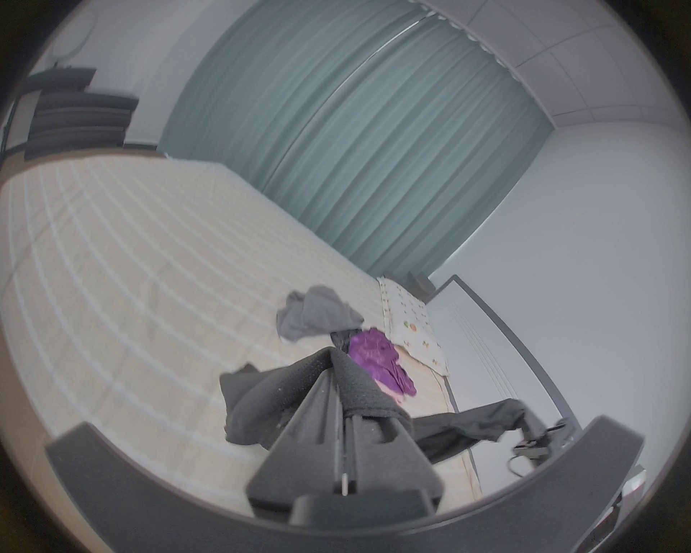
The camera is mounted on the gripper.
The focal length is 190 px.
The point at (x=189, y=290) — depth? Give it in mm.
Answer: 368 millimeters
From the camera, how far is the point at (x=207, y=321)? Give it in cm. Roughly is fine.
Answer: 35 centimeters
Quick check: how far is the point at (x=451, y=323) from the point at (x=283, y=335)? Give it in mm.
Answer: 1072 millimeters
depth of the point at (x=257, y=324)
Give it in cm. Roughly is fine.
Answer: 45 centimeters
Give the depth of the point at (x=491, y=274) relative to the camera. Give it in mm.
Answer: 1058 millimeters
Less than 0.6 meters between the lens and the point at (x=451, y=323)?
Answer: nope
